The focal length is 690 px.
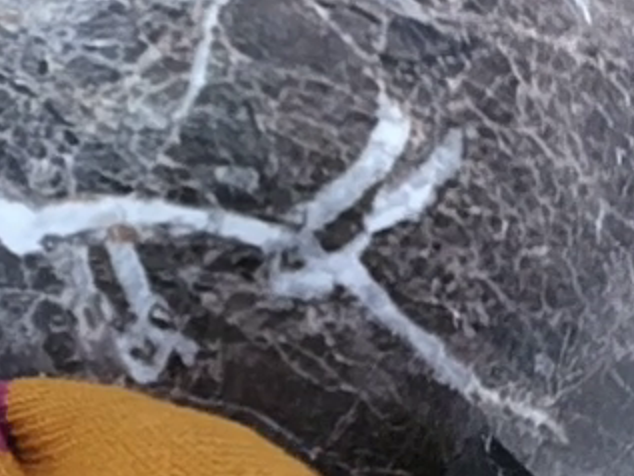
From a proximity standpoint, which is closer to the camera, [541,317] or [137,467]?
[137,467]

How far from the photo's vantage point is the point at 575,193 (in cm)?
10.2

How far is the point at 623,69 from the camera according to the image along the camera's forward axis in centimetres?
10.3

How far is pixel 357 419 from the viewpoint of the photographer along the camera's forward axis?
9.8 centimetres

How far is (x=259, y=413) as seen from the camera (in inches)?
3.78

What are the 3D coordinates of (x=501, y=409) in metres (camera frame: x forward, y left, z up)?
(0.100, -0.028, -0.026)

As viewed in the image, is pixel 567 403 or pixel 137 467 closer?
pixel 137 467

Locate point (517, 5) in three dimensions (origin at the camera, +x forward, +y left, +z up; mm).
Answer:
(101, -32, 36)

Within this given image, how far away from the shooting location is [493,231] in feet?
0.328

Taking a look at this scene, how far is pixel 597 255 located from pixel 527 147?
0.020m

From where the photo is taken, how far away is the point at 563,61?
0.334 ft

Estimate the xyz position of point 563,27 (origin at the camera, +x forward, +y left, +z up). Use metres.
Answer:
(0.102, -0.040, 0.033)

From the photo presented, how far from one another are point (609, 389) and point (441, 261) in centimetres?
3.6

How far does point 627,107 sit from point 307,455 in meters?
0.074

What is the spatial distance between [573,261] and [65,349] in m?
0.077

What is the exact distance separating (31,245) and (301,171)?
1.58 inches

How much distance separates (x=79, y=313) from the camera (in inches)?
3.66

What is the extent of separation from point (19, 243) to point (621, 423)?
0.322 ft

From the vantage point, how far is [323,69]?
0.318ft

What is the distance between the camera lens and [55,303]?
0.303 feet
